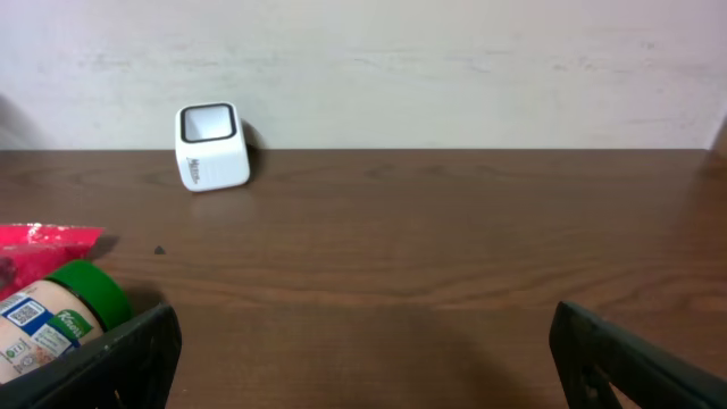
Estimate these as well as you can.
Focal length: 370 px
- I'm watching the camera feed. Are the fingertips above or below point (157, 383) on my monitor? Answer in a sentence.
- In the camera image, the fingertips are above point (157, 383).
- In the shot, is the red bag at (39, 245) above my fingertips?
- Yes.
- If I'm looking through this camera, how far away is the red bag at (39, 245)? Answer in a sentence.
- The camera is 0.340 m from the red bag at (39, 245).
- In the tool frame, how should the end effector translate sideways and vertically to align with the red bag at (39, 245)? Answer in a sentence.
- To line the gripper up with the red bag at (39, 245) in its own frame, it should move 0.301 m to the left and 0.107 m down.
